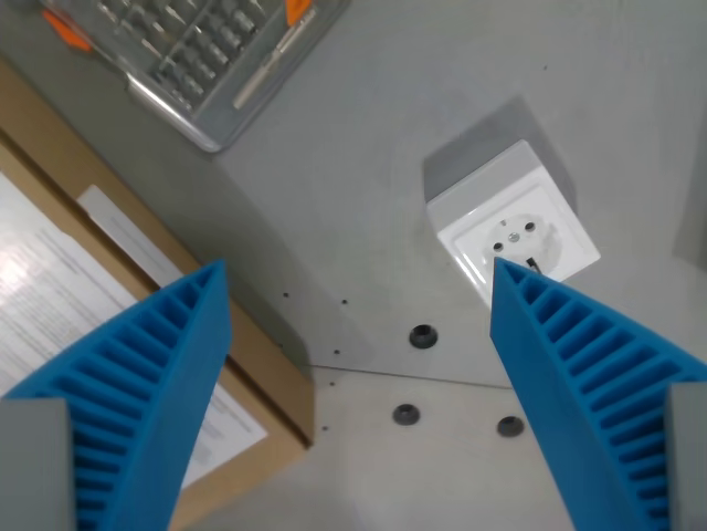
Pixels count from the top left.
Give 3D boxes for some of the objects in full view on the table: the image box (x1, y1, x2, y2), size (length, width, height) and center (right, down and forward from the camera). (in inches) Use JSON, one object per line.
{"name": "white power socket", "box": [428, 140, 600, 305], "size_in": [2.5, 2.4, 1.9], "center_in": [3.3, -0.8, 14.2]}

